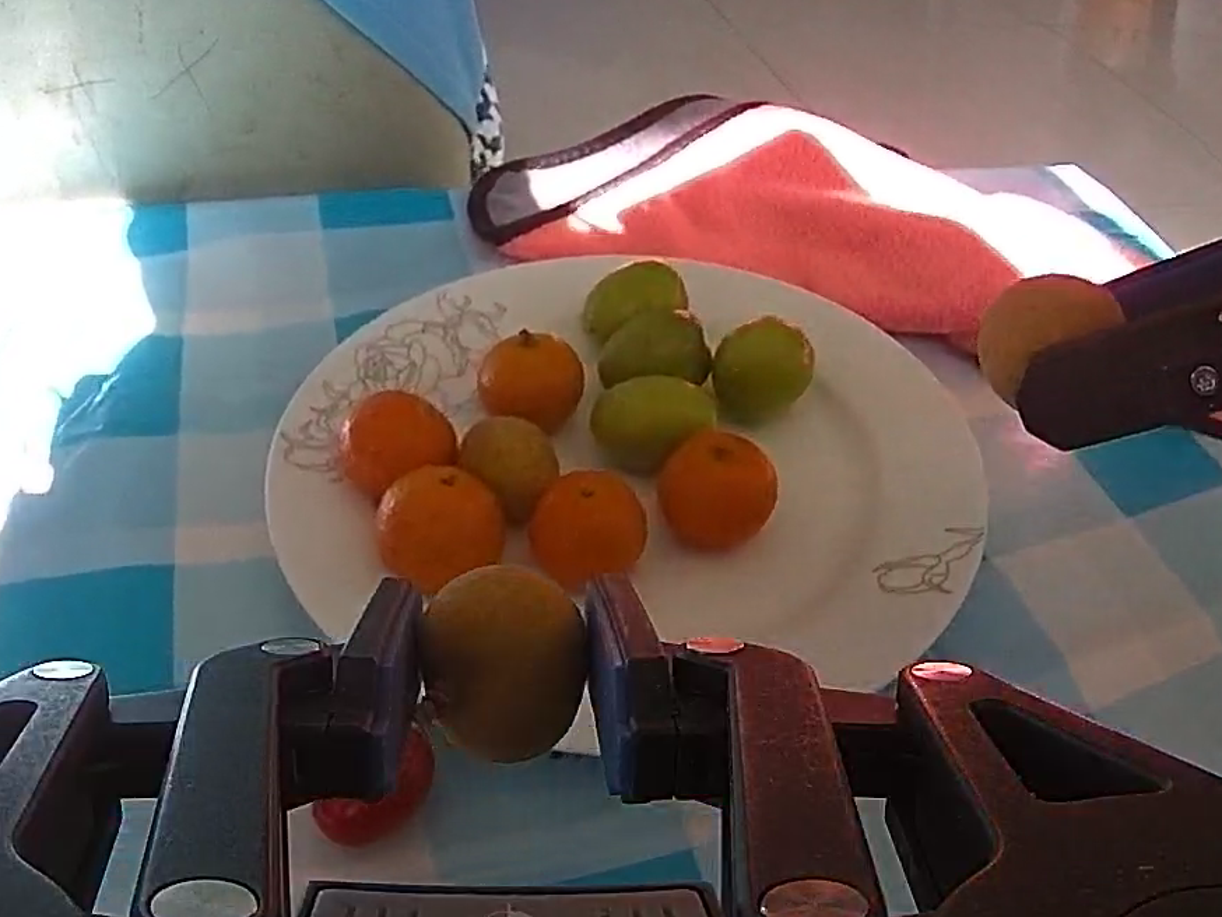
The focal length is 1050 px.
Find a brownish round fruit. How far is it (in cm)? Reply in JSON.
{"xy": [505, 661], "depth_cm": 13.6}
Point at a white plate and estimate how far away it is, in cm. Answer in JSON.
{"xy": [875, 491], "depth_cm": 28.2}
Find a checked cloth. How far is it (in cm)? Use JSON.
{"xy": [92, 505], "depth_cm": 29.7}
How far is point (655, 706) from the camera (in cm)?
10.5
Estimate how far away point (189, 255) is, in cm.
40.6
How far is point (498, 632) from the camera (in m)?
0.138
